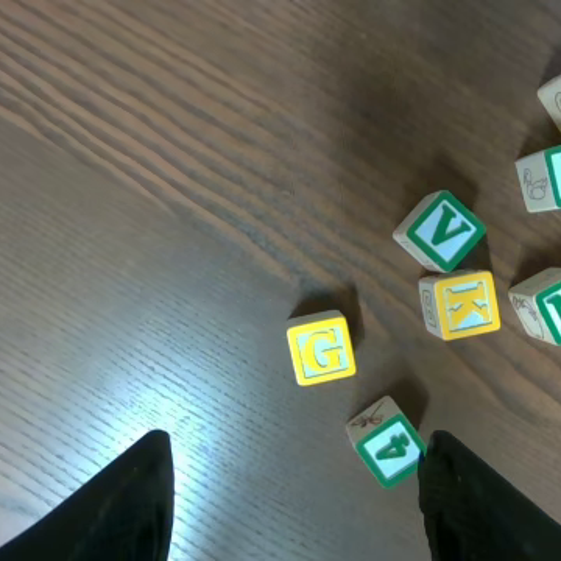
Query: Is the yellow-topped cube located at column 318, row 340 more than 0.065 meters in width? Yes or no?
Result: No
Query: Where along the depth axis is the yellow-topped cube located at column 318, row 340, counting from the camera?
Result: Somewhere near 251 millimeters.
